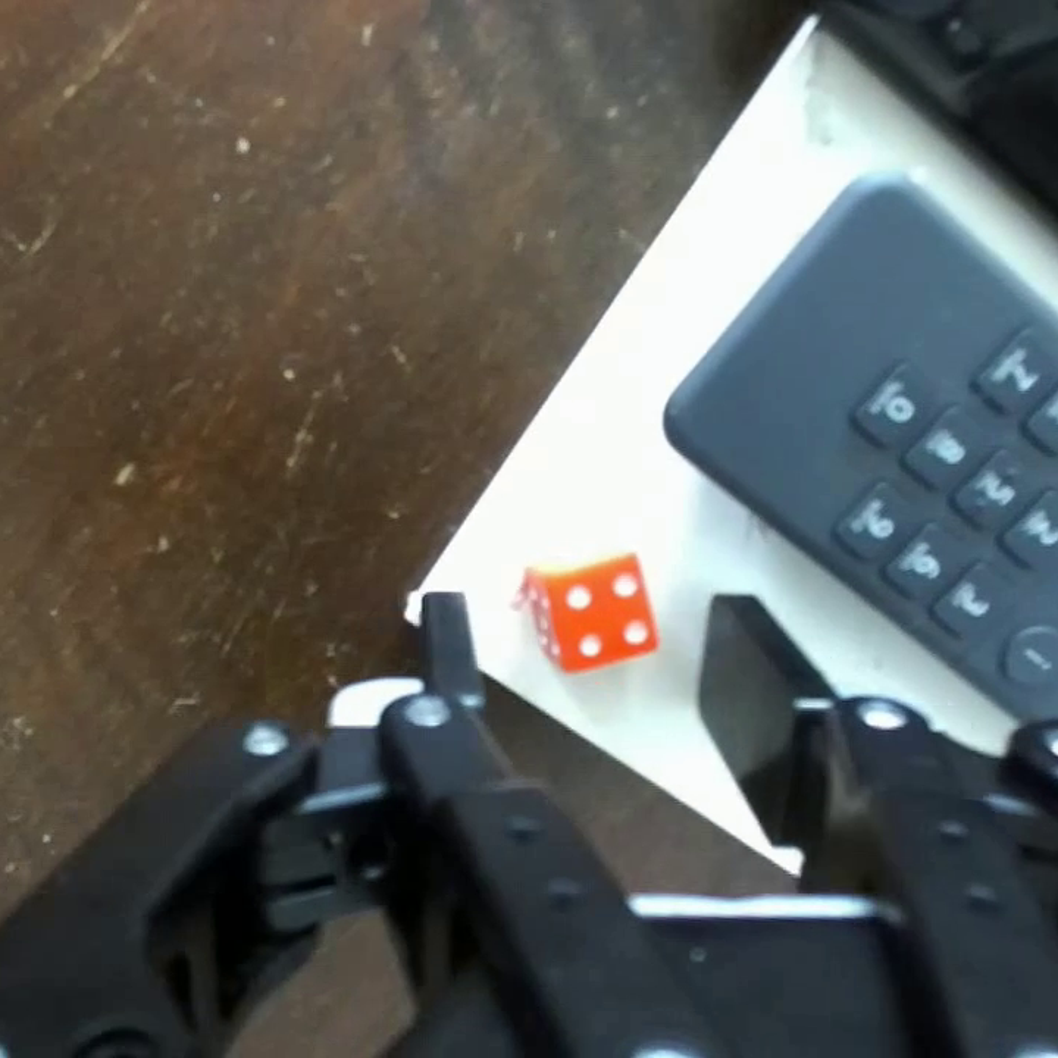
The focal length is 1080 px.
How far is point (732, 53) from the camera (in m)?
0.171
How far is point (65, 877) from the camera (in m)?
0.097
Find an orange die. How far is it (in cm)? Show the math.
Location: (594, 616)
Edges: (532, 626), (650, 597)
Size in pixels = √((650 − 532)² + (626 − 597)²) = 122 px
Physical size ≈ 1.8 cm
Distance = focal length × physical size ÷ size in pixels = 1080 × 1.8 ÷ 122 = 15.9 cm
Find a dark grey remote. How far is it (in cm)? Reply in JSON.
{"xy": [1045, 470], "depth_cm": 14.8}
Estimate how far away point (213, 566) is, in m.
0.172
